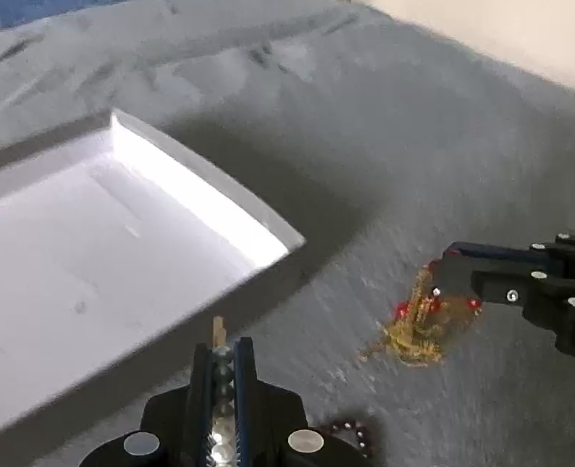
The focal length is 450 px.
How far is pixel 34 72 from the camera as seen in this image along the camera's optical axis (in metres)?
0.453

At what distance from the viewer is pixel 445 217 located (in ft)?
1.000

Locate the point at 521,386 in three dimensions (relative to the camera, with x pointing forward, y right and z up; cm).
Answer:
(20.1, 12.4, -7.7)

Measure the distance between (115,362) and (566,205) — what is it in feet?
1.232

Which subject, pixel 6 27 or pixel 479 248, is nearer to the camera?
pixel 479 248

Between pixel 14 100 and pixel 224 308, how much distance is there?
377mm

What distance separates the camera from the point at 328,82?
472 mm

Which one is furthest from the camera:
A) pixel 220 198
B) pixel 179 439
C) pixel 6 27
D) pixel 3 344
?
pixel 6 27

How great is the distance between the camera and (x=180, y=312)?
0.215m

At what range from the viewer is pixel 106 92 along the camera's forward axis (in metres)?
0.414

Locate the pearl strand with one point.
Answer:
(224, 463)

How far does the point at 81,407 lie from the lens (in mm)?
146

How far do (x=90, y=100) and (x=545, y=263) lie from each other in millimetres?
408

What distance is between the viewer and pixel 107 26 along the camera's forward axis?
0.617 metres

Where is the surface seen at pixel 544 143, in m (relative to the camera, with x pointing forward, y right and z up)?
(0.427, 0.287, 0.099)

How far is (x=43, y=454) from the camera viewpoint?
0.472 ft

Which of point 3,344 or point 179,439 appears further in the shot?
point 3,344

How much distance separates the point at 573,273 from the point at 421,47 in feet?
1.739
